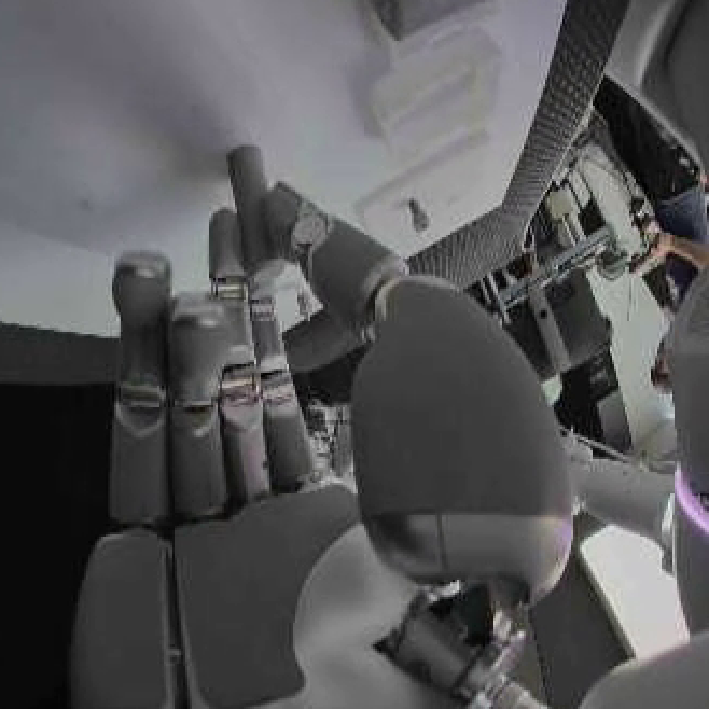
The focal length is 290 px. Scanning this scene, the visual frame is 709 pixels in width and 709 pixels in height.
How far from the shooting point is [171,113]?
76mm

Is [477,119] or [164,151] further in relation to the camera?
[477,119]

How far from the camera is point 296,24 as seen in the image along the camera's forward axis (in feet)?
0.243

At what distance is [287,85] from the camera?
3.75 inches

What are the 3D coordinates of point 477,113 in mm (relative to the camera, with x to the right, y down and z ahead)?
(82, -121, 150)

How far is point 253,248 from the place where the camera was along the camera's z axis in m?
0.099

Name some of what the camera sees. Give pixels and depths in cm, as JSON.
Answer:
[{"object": "board", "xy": [136, 39], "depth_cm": 4.9}]

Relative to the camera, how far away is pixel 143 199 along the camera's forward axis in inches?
3.92

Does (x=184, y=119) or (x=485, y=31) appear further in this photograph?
(x=485, y=31)

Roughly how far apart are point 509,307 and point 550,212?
0.426m

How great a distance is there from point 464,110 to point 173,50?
161 mm

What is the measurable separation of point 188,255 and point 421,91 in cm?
15.7

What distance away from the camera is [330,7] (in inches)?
2.90

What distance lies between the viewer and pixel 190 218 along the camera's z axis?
0.128 metres

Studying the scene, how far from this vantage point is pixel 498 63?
12.3 centimetres

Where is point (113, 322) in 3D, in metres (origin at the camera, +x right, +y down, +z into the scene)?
(-0.192, -0.017, 0.177)

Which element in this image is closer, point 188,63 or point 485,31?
point 188,63

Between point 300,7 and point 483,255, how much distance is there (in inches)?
20.40
